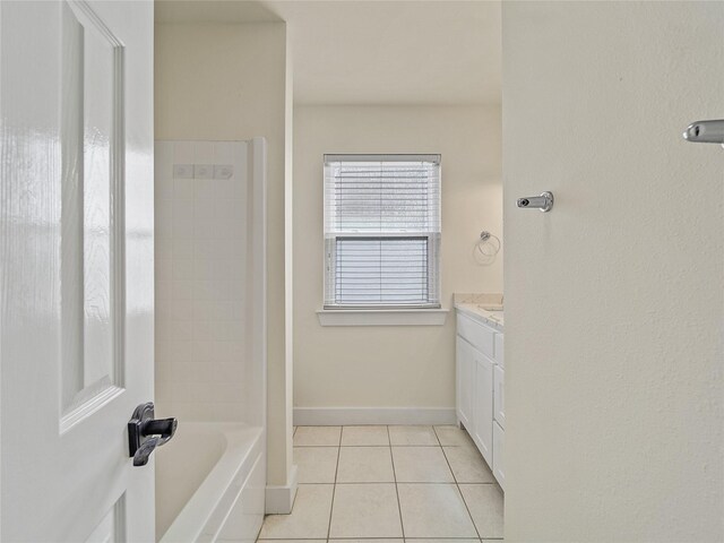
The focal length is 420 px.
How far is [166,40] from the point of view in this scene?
209 centimetres

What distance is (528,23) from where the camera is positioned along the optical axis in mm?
1030

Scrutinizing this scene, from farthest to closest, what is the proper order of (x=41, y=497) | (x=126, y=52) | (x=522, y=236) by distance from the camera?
(x=522, y=236) > (x=126, y=52) > (x=41, y=497)

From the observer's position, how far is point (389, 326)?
317 centimetres

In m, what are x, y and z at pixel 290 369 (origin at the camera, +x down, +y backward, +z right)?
(0.53, -2.26, -0.39)

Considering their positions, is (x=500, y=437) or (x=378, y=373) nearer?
(x=500, y=437)

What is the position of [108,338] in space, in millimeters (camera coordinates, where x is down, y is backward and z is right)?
(102, -630, -384)

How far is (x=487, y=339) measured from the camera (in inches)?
91.6

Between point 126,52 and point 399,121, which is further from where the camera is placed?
point 399,121

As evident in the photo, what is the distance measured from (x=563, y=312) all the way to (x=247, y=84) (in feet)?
6.09

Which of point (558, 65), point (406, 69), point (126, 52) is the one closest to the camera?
point (126, 52)

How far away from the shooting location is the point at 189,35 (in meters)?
2.09

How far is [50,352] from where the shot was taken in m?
0.48

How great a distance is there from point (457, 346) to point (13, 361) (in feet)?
9.54

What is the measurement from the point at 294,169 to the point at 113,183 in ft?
8.58

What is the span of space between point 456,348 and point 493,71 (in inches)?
75.1

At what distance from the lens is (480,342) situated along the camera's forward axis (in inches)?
97.8

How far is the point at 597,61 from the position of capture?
76 centimetres

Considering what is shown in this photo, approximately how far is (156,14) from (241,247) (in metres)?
1.20

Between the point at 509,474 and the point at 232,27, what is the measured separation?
7.44ft

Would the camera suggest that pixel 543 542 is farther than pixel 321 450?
No

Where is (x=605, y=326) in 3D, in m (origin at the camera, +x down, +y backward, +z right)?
(0.10, -0.74, 0.43)

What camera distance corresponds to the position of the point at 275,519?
197 cm
